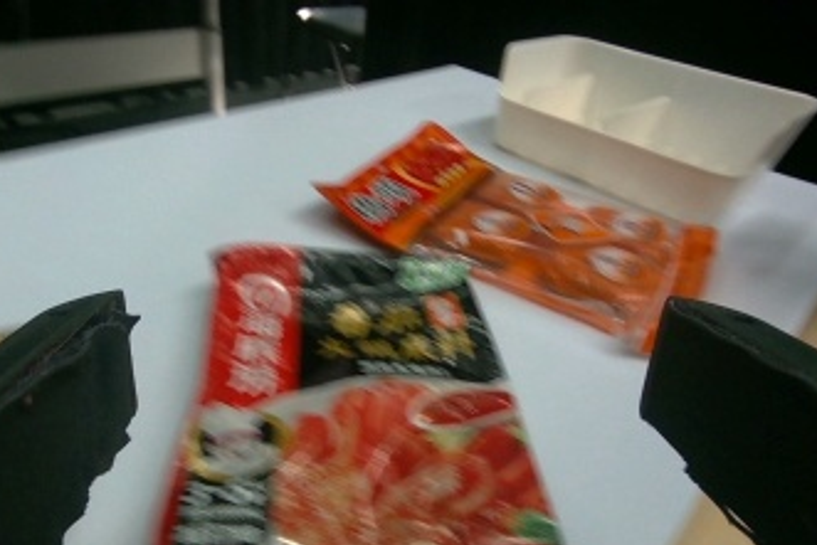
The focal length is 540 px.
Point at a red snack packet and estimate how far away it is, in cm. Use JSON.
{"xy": [593, 257], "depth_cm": 33.4}
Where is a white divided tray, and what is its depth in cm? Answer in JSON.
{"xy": [655, 129], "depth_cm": 53.1}
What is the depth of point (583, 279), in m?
0.325
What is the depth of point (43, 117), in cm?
197.2
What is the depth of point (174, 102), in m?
2.208
